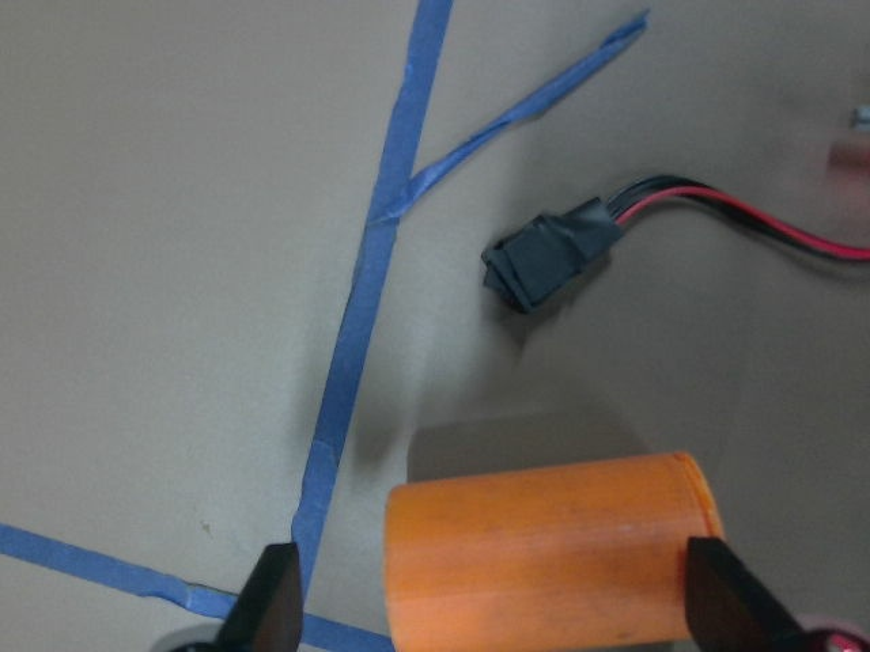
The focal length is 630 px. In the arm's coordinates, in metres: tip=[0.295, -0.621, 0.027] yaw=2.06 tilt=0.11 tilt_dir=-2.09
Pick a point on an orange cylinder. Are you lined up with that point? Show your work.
Orange cylinder: pixel (544, 563)
Spot straight below the gripper: (487, 554)
Error right in the picture ≈ 0.013 m
Error up in the picture ≈ 0.002 m
Picture right, in the arm's axes = (cos(yaw), sin(yaw)) = (cos(2.06), sin(2.06)) = (-0.470, 0.883)
Picture up, in the arm's axes = (-sin(yaw), cos(yaw)) = (-0.883, -0.470)
Move = error right × picture right + error up × picture up = 0.013 × (-0.470, 0.883) + 0.002 × (-0.883, -0.470) = (-0.008, 0.011) m
Goal = tip + move = (0.295, -0.621) + (-0.008, 0.011) = (0.287, -0.610) m
Distance to move = √((-0.008)² + 0.011²) = 0.014 m
Lined up (within 0.02 m)? 0.014 < 0.02, so yes
